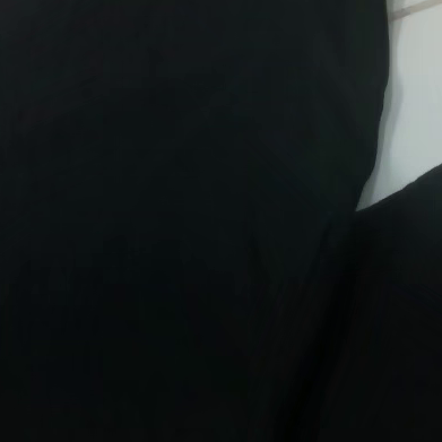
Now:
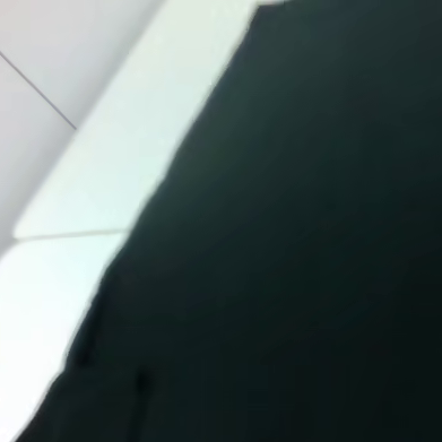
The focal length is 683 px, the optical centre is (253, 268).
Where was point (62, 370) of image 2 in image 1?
out of view
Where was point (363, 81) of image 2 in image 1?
[2, 41]
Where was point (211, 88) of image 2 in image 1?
out of view
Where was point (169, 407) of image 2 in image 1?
out of view
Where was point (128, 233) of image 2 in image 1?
out of view
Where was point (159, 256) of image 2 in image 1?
out of view
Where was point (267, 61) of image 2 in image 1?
out of view
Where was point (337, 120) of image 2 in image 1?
out of view
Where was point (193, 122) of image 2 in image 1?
out of view
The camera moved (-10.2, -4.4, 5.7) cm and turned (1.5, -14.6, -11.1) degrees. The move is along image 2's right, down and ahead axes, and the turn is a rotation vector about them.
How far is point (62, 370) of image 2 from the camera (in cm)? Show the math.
Match in image 1: out of view, so can't triangulate
Estimated depth ≈ 52.3 cm
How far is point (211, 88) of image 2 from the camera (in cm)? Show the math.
Match in image 1: out of view, so can't triangulate
Estimated depth ≈ 69.3 cm
